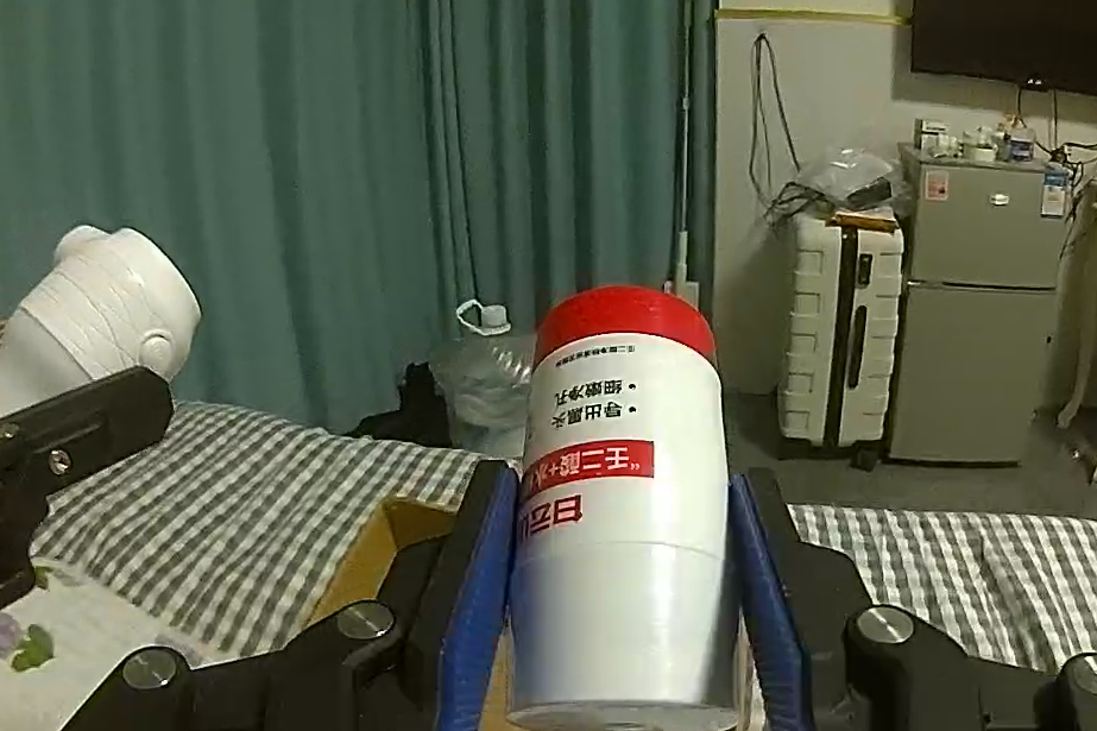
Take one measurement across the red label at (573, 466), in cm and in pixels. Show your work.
Physical span ≈ 2.0 cm
Edges: (525, 476), (652, 452)
Apparent span = √((652 - 525)² + (476 - 452)²) = 129 px
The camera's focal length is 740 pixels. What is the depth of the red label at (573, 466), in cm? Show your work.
Depth = focal length · physical span / apparent span = 740 · 2.0 / 129 = 11.5 cm
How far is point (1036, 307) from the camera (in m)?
1.650
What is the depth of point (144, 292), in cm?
15.0
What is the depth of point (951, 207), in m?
1.620
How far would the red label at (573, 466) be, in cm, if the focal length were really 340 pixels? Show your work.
Depth = focal length · physical span / apparent span = 340 · 2.0 / 129 = 5.3 cm
